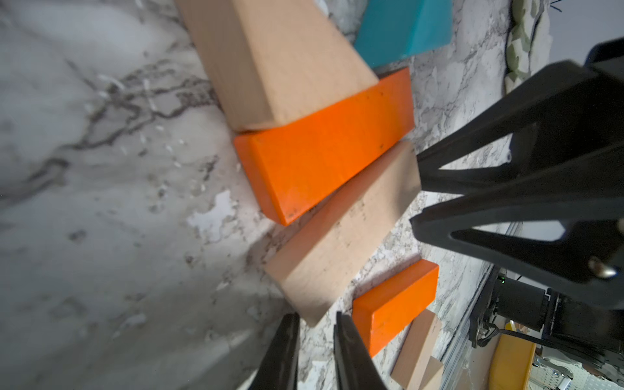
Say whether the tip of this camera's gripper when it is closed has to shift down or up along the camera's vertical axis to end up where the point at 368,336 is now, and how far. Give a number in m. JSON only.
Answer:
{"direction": "down", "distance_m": 0.020}

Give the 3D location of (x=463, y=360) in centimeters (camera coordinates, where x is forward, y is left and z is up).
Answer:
(34.2, -23.3, -23.7)

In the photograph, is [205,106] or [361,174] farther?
[361,174]

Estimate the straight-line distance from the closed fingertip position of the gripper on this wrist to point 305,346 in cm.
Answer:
2.1

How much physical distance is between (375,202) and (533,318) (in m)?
0.435

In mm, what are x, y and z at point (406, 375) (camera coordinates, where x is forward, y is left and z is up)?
(173, -73, -131)

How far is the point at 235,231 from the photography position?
75 millimetres

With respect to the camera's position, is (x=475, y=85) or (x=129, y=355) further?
(x=475, y=85)

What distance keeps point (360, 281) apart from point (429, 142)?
107mm

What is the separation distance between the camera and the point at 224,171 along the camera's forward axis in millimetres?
70

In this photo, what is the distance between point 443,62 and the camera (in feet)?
0.515

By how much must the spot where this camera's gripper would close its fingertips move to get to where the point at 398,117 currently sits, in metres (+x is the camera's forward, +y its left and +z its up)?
(0.006, -0.039, 0.086)

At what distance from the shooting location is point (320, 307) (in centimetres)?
8.2

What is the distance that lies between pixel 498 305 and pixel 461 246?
403mm

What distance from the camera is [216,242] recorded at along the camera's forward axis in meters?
0.072

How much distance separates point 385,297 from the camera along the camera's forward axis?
0.427 ft

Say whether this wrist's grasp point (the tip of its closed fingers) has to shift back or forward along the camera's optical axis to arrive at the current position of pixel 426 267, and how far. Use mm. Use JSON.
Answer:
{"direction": "forward", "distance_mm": 73}

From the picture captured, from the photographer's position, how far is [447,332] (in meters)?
0.270

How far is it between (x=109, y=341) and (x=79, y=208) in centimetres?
3.4

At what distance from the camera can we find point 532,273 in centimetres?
8.5

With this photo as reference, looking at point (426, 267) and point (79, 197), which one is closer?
point (79, 197)

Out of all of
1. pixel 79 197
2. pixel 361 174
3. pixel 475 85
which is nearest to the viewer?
pixel 79 197

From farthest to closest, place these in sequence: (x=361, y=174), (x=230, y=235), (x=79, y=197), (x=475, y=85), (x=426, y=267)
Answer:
(x=475, y=85) → (x=426, y=267) → (x=361, y=174) → (x=230, y=235) → (x=79, y=197)

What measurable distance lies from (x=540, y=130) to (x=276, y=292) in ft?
0.417

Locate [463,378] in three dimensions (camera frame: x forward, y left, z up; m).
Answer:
(0.360, -0.246, -0.277)

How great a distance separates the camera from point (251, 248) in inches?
3.16

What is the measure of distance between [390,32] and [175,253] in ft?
0.344
